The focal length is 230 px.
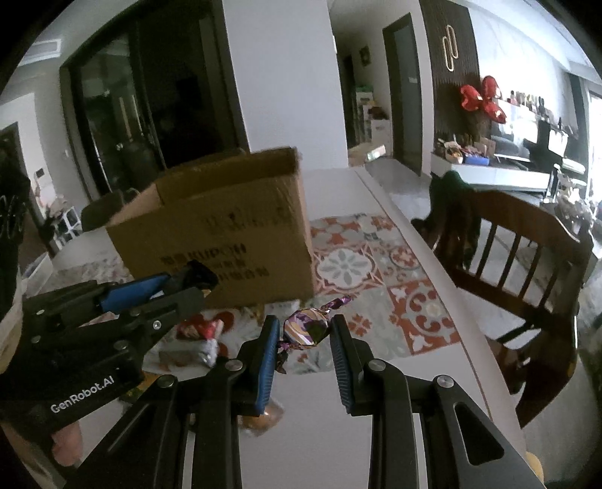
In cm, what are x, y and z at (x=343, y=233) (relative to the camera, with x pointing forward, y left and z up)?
(37.5, -6.4, 4.1)

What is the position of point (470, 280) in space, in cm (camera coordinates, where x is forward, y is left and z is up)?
(38.0, -33.6, -4.4)

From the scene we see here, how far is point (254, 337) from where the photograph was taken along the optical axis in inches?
9.56

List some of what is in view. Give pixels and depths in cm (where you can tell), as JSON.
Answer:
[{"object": "box", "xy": [225, 225], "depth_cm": 20.3}, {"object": "patterned tile-print cloth", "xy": [369, 263], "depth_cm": 31.2}, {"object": "red-wrapped sweet", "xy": [199, 327], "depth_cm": 23.8}, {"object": "wooden chair", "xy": [516, 259]}, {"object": "silver packet", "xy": [187, 354], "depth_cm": 21.5}, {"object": "purple-wrapped candy", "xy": [307, 327], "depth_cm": 11.4}]

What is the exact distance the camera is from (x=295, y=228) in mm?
211

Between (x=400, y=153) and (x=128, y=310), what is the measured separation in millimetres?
3639

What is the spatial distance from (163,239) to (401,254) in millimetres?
304

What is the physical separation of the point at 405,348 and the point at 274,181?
200 mm

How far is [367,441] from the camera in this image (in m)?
0.142

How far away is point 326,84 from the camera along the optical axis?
105.6cm

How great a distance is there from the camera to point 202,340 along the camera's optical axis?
0.229 metres

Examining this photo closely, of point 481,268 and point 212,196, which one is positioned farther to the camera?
point 481,268

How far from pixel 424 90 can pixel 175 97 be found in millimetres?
2319

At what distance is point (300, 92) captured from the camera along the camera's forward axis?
1.082m

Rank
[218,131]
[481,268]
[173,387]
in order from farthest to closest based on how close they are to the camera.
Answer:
1. [218,131]
2. [481,268]
3. [173,387]

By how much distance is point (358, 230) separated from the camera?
1.238 ft

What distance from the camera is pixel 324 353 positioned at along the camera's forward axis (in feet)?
0.711

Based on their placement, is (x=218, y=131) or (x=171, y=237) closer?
(x=171, y=237)
